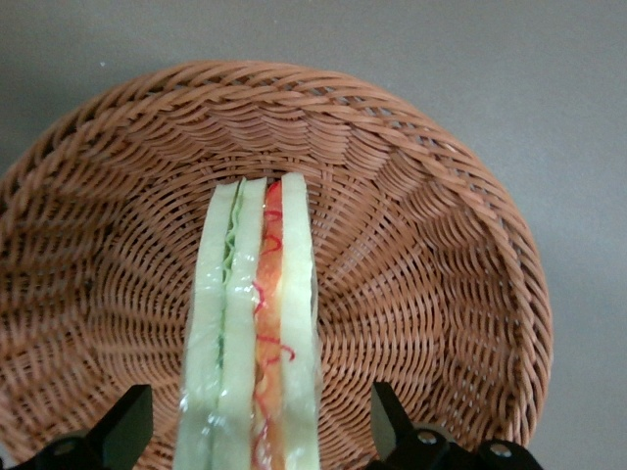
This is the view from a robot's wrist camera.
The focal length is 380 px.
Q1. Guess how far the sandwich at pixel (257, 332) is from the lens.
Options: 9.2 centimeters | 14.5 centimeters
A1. 14.5 centimeters

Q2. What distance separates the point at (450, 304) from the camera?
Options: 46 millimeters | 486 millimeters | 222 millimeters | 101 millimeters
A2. 222 millimeters

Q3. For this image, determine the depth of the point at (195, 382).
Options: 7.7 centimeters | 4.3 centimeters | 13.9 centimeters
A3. 13.9 centimeters

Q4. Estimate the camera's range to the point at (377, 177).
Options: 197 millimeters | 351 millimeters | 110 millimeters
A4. 197 millimeters

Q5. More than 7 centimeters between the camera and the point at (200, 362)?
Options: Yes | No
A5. Yes

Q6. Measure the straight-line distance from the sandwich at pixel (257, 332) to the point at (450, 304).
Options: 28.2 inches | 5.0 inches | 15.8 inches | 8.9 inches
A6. 5.0 inches

